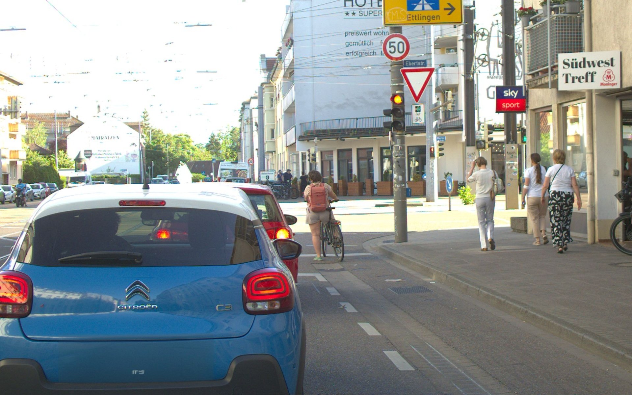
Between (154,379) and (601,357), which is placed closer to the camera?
(154,379)

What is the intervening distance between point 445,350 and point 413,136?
59801 mm

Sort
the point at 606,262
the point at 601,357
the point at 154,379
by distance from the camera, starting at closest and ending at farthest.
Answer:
1. the point at 154,379
2. the point at 601,357
3. the point at 606,262

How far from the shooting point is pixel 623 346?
9.23 meters

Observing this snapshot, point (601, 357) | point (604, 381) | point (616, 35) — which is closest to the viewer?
point (604, 381)

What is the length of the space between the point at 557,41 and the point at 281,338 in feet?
51.9

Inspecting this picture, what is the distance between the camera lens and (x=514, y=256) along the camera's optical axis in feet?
60.2

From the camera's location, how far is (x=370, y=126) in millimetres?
74717

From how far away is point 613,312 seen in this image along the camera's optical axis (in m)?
11.3

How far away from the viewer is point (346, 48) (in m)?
74.6

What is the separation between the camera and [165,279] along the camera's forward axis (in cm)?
550

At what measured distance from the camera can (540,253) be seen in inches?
741

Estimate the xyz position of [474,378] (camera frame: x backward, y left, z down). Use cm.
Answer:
(-883, -125, 143)

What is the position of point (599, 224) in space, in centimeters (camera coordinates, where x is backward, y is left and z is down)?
(-1953, -495, 54)

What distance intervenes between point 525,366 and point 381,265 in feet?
35.3

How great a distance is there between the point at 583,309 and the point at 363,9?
64.3 metres

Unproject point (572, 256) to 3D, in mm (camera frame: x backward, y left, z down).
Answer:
(-17827, -4084, 997)

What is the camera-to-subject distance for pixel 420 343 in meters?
10.7

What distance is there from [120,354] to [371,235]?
22696 millimetres

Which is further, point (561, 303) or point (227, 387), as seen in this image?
point (561, 303)

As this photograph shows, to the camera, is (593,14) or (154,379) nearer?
(154,379)

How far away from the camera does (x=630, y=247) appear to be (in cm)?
1718

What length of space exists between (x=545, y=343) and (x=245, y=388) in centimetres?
548
